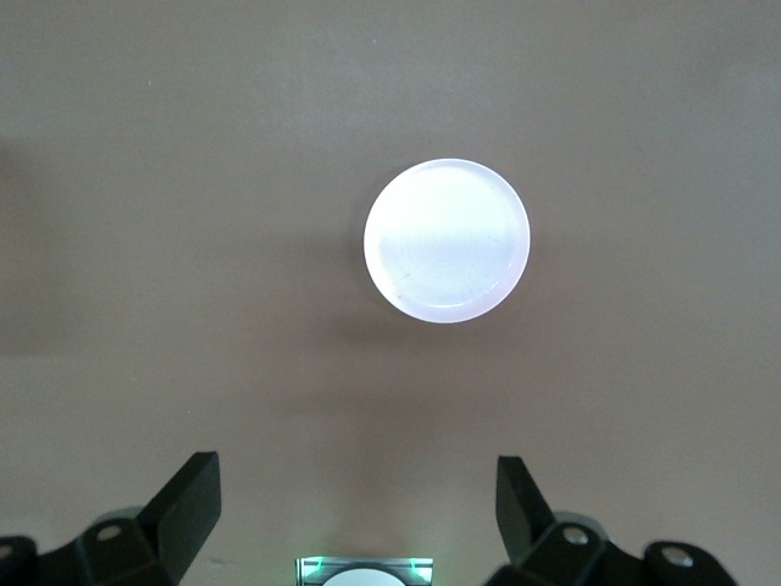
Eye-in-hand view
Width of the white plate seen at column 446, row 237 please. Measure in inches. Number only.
7.3
